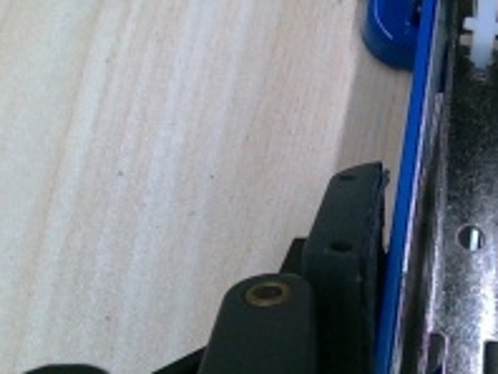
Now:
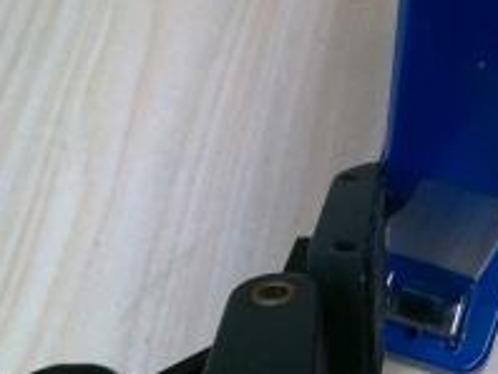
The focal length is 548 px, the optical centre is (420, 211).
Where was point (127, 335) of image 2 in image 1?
[81, 53]
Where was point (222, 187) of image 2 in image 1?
out of view
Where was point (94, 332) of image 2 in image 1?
[37, 47]
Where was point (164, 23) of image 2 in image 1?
out of view
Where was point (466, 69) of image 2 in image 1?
moved
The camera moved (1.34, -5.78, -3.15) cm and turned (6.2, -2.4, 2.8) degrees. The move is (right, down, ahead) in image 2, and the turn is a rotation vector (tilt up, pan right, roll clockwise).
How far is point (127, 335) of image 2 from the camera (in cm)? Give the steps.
Match in image 1: (81, 53)
Lens distortion: small
Without the rotation = (81, 53) rotated by (-6.2, 2.4, -2.8) degrees = (114, 134)
Disparity in y = 134 − 335 = -201 px
Pixels from centre = 134 − 211 = -77 px
Depth = (focal length × move down − pixels from centre × move ahead) ÷ disparity = (548 × (-5.78) − (-77) × (-3.15)) ÷ (-201) = (-3167.44 − 242.55) ÷ (-201) = -3409.99 ÷ (-201) = 17.0 cm
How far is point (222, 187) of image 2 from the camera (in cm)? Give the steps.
Match in image 1: out of view, so can't triangulate
Depth by eye ≈ 18.4 cm
